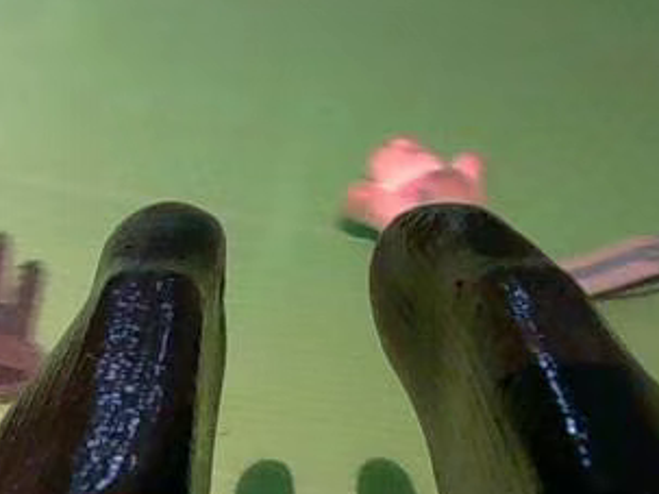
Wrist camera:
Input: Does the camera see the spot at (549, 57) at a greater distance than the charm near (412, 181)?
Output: yes
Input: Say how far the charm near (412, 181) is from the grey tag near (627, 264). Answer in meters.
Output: 0.068 m
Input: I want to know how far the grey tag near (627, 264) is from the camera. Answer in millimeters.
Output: 267 mm
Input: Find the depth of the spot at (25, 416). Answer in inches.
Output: 2.5 in
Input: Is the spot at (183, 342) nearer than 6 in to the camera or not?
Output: yes
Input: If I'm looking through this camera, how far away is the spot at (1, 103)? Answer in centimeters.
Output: 26.9 cm
